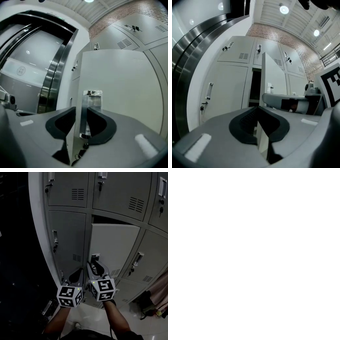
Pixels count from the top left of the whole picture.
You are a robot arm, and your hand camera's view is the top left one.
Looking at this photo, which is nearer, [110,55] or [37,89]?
[110,55]

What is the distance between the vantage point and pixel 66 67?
551 millimetres

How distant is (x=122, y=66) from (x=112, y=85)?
0.069 meters

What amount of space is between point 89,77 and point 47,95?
61.6cm

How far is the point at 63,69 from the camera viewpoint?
0.512 m

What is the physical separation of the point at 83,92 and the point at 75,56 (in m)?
0.747

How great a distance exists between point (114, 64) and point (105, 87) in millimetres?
75

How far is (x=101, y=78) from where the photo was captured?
123 mm

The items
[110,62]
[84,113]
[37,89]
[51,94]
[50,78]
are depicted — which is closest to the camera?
[84,113]

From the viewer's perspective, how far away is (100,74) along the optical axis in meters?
0.126

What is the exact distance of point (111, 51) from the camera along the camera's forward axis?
0.138m

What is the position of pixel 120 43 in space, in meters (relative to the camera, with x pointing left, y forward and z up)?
(-0.204, 0.192, 0.226)

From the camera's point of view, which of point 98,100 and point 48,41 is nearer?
point 98,100

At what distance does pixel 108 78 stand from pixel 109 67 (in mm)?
34

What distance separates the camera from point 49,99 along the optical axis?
360 millimetres

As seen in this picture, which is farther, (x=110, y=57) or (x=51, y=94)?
(x=51, y=94)

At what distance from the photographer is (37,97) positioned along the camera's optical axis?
43.6cm

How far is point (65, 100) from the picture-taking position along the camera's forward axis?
0.460 m

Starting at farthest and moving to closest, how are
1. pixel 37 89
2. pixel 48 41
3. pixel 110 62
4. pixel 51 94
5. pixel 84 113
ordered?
pixel 48 41
pixel 37 89
pixel 51 94
pixel 110 62
pixel 84 113

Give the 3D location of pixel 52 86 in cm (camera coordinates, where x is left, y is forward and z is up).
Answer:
(28.4, 40.4, -2.3)

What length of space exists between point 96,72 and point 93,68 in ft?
0.044

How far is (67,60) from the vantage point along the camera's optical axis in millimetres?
592

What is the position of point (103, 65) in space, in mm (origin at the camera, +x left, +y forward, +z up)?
(-55, 130, 52)
